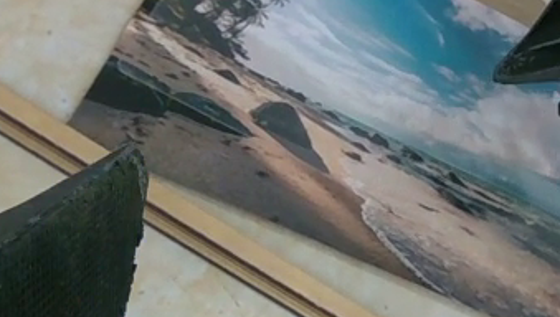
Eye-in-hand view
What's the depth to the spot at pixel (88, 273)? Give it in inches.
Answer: 4.8 inches
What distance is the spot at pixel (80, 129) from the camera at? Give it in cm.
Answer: 48.5 centimeters
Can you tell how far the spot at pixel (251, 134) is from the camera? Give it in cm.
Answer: 52.5 centimeters
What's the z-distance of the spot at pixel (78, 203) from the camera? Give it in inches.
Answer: 4.6 inches
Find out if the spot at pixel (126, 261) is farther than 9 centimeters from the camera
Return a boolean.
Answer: true
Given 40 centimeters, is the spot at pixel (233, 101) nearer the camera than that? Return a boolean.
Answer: false
